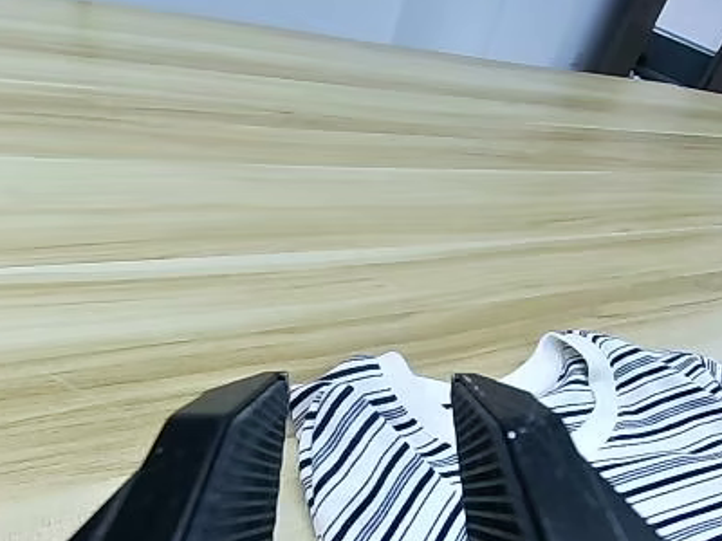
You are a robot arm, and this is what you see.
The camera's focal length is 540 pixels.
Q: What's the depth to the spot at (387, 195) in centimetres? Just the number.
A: 48.8
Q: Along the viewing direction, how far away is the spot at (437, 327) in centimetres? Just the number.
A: 34.9
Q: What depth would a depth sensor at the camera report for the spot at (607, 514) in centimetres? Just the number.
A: 5.7
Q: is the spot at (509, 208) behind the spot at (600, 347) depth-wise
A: yes
